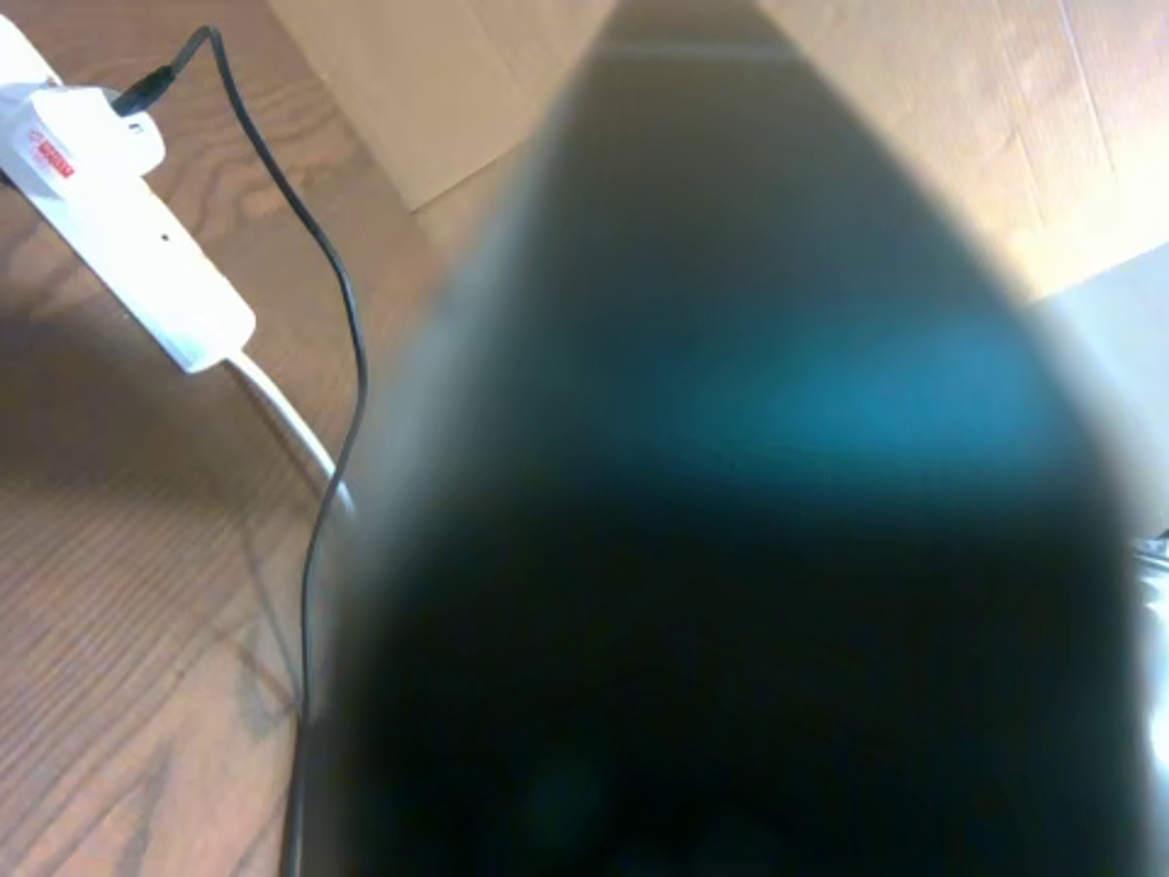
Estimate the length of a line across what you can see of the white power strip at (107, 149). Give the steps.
Real span ≈ 7.3 cm
Edge pixels: (41, 210), (146, 115)
Span in pixels = √((146 - 41)² + (210 - 115)²) = 142 px
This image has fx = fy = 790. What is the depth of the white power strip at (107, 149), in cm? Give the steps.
Depth = focal length · real span / span in pixels = 790 · 7.3 / 142 = 40.6 cm
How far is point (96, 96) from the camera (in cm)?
40.5
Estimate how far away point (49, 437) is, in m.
0.36
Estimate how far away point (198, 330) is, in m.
0.45
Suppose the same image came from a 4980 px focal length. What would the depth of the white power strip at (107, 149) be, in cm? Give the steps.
Depth = focal length · real span / span in pixels = 4980 · 7.3 / 142 = 256.0 cm
